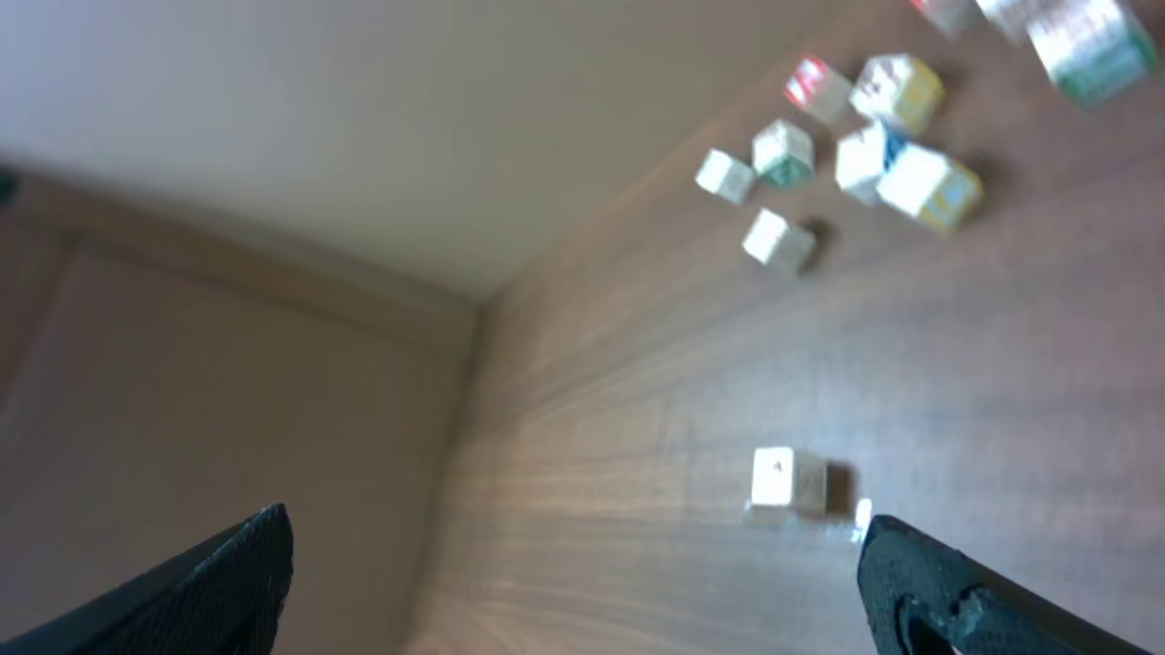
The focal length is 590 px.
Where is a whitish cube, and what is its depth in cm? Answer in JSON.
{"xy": [725, 179], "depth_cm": 48.1}
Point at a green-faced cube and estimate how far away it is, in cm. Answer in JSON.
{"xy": [1089, 39], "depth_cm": 25.6}
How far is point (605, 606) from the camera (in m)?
0.483
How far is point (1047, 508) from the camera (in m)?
0.239
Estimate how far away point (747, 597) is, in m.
0.359
